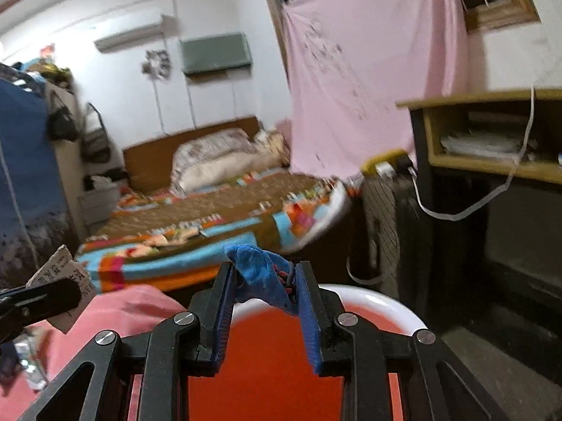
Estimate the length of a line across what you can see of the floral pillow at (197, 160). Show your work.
Actual size ≈ 76.6 cm
Edge pixels: (170, 177), (245, 132)
Size in the image = √((245 − 170)² + (177 − 132)²) = 87 px
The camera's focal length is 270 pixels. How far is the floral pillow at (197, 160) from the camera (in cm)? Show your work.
Depth = focal length × actual size ÷ size in the image = 270 × 76.6 ÷ 87 = 237.7 cm
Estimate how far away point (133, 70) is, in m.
2.32
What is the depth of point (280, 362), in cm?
32.3
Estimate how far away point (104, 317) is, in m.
0.26
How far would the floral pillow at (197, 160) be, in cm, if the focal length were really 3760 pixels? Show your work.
Depth = focal length × actual size ÷ size in the image = 3760 × 76.6 ÷ 87 = 3310.5 cm
